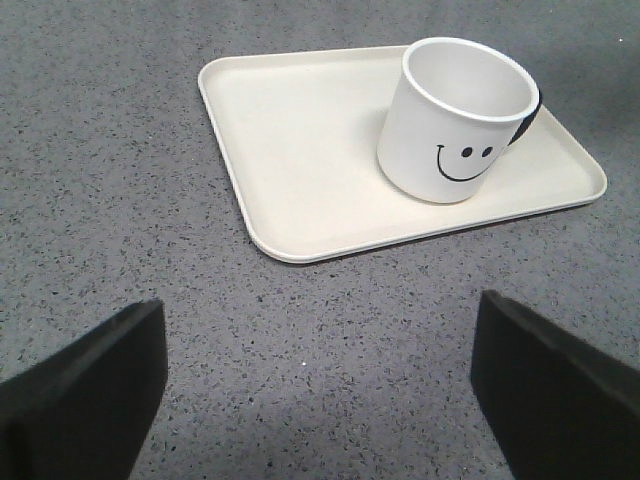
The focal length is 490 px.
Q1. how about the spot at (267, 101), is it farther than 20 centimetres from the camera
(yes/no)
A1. Yes.

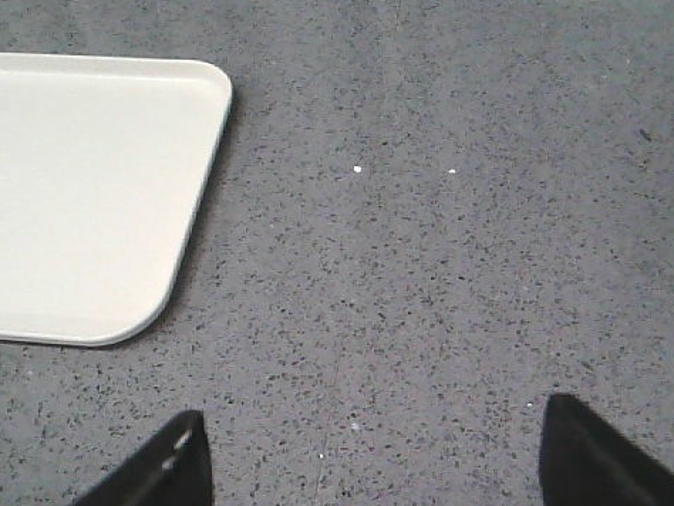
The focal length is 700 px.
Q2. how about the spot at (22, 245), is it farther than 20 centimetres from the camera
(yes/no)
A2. Yes.

